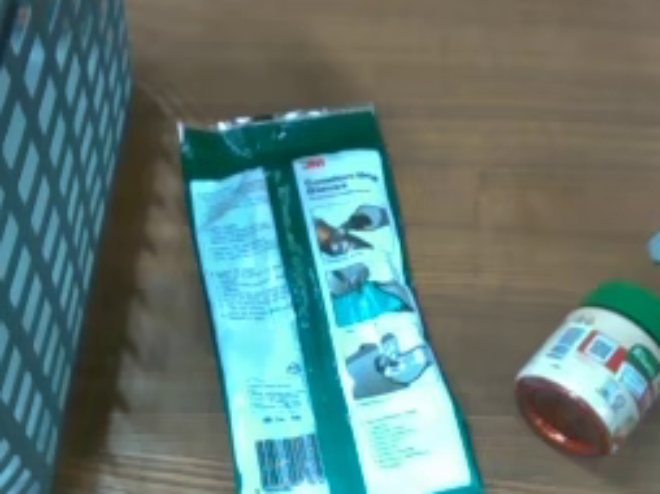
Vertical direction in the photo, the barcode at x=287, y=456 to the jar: up.
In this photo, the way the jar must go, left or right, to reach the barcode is left.
